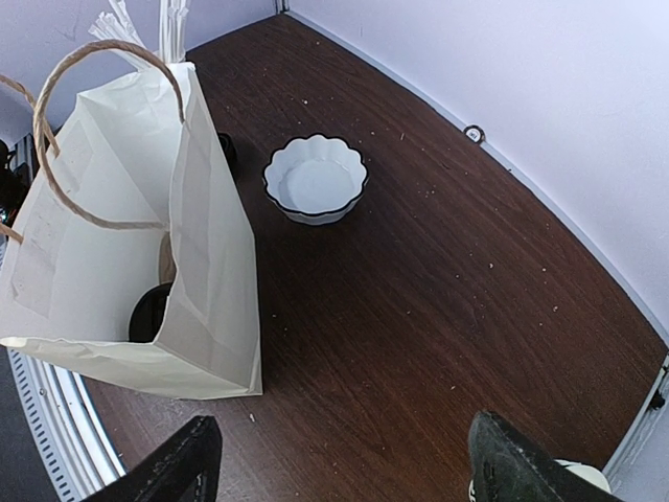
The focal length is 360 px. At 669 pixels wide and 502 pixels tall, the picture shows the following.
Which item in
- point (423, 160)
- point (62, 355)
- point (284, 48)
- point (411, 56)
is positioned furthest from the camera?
point (284, 48)

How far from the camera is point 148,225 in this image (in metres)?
0.337

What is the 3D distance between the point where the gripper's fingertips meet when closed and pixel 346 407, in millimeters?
304

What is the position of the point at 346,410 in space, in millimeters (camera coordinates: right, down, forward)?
(8, 180, 368)

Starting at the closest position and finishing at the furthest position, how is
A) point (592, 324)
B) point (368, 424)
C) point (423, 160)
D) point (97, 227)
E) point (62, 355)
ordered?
point (62, 355)
point (97, 227)
point (368, 424)
point (592, 324)
point (423, 160)

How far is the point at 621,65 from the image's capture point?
301 mm

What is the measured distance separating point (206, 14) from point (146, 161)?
649 mm

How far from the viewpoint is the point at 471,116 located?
1.879 ft

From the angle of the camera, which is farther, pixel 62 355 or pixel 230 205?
pixel 230 205

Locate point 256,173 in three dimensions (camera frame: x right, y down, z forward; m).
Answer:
(-0.125, -0.113, 0.516)

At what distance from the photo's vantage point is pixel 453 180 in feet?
1.694

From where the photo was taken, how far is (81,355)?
15.7 centimetres

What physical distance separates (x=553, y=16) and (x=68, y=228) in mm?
590

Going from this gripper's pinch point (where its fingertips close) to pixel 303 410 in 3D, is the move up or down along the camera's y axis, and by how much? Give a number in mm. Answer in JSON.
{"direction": "down", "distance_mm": 126}

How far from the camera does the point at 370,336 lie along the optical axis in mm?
408

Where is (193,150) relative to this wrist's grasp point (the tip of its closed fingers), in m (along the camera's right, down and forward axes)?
(-0.098, -0.120, 0.123)

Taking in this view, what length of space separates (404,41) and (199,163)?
53.9 centimetres

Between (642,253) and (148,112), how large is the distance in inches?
25.81

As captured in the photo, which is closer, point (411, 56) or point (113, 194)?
point (113, 194)

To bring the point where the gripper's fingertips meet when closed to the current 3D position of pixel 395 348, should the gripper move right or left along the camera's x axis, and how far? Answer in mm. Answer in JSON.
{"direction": "right", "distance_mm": 64}

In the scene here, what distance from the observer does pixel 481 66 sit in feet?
1.611

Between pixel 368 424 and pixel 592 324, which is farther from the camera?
pixel 592 324

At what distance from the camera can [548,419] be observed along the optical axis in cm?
35.5

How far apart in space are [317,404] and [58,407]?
0.361 metres

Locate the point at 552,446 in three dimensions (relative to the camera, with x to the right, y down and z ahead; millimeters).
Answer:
(265, 246, 339)

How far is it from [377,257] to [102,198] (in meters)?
0.327

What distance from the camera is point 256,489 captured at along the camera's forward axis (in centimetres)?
32.3
